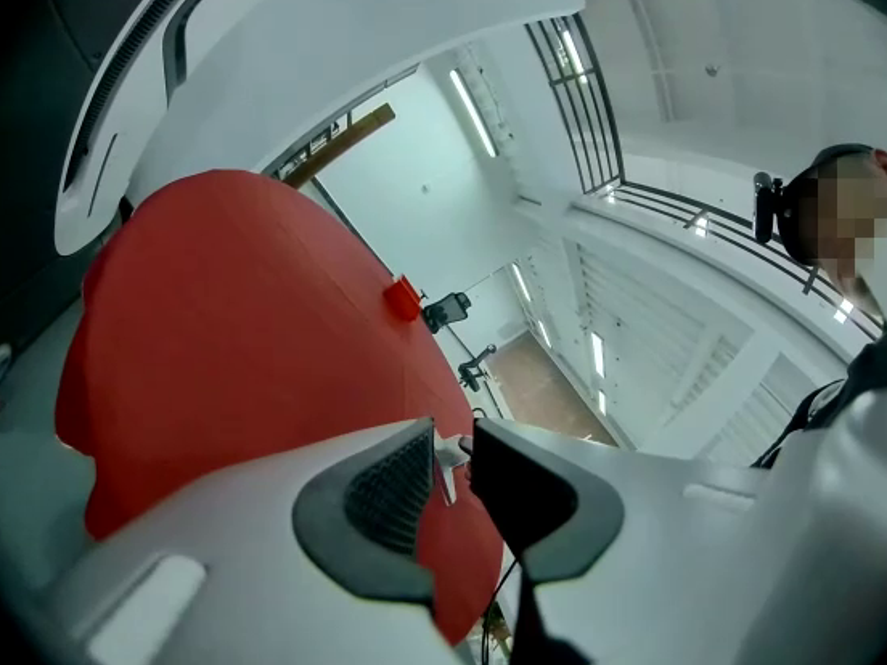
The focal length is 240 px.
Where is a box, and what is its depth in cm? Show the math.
Pixel: (402, 299)
Edges: (390, 285), (415, 319)
Size in pixels = sqrt((415 - 390)^2 + (319 - 285)^2) = 42 px
Actual size ≈ 13.4 cm
Depth = focal length * actual size / size in pixels = 240 * 13.4 / 42 = 76.6 cm
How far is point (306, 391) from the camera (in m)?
0.268
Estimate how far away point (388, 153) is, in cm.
296.5
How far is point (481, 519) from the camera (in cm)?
44.0
